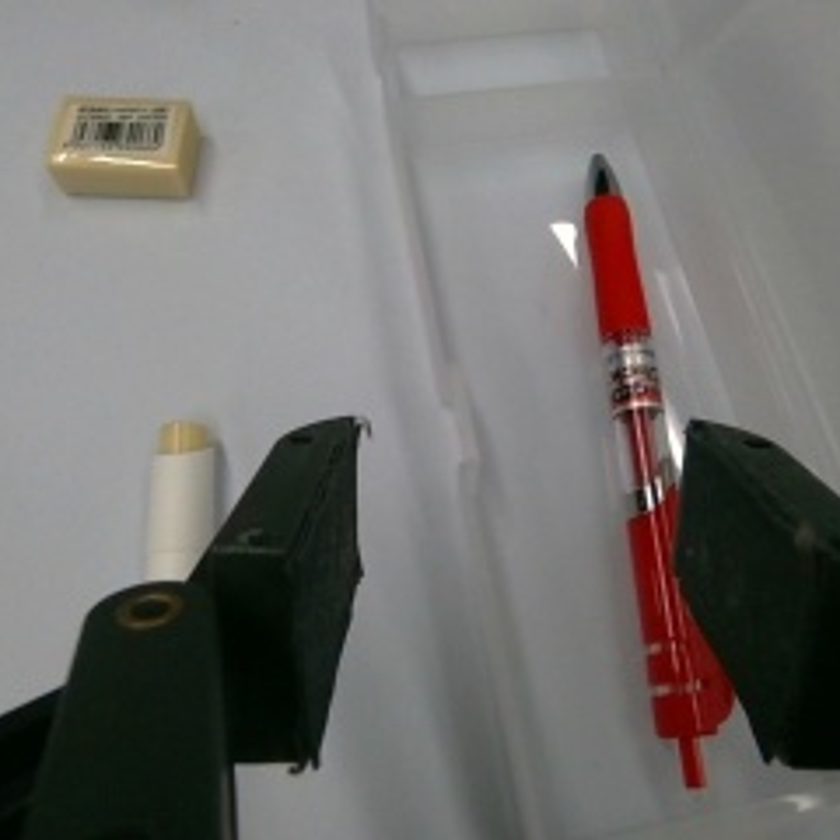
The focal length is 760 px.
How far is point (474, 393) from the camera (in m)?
0.179
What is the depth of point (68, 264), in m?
0.188
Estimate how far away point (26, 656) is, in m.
0.152
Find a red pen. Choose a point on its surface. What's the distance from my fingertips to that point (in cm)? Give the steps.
Where the fingertips would meet: pixel (503, 464), depth: about 11.2 cm
Red pen: pixel (638, 460), depth: about 16.5 cm
Ahead = object depth - fingertip depth = 16.5 - 11.2 = 5.3 cm
Right of the fingertips: about 3.4 cm
Down from the fingertips: about 0.2 cm
Straight-line distance = sqrt(ahead^2 + right^2 + down^2) = sqrt(5.3^2 + 3.4^2 + 0.2^2) = 6.3 cm
